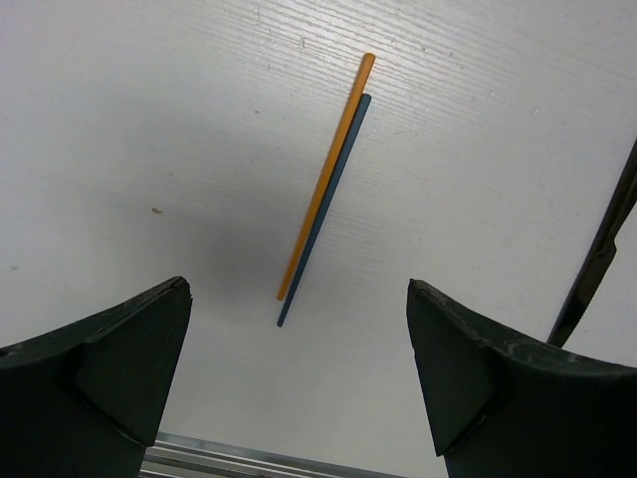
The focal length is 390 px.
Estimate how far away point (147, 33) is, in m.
0.244
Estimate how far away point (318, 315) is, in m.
0.319
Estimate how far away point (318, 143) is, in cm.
27.2
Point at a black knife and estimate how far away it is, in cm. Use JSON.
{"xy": [598, 259], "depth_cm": 31.0}
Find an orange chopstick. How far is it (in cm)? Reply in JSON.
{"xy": [325, 180], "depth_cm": 28.1}
